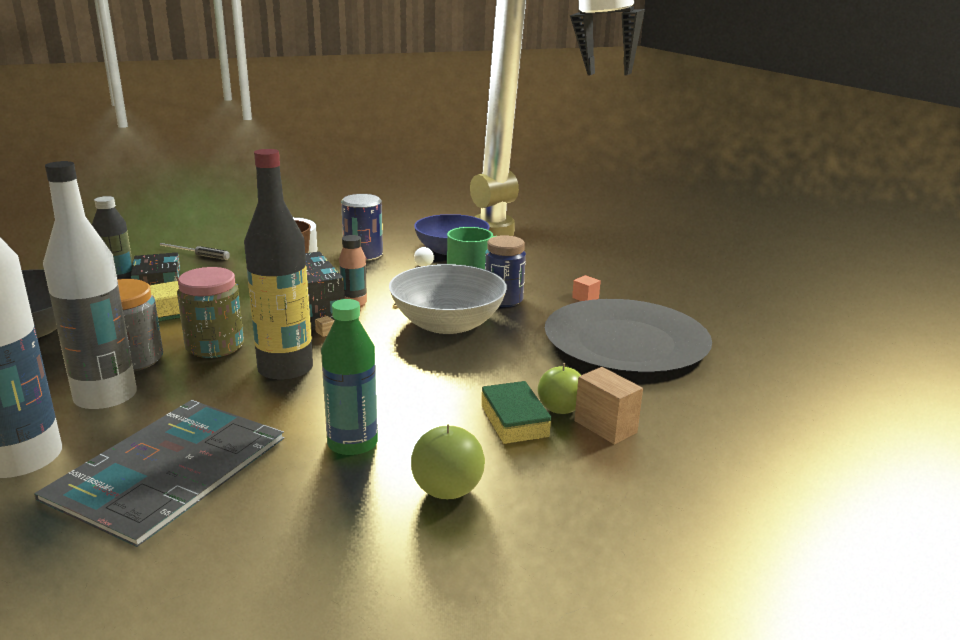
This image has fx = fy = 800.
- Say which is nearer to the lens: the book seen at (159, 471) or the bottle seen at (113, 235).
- The book is closer.
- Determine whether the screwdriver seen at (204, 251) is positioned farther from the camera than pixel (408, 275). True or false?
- true
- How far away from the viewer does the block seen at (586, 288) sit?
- 1.33 m or so.
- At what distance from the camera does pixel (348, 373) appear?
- Roughly 0.88 m from the viewpoint.
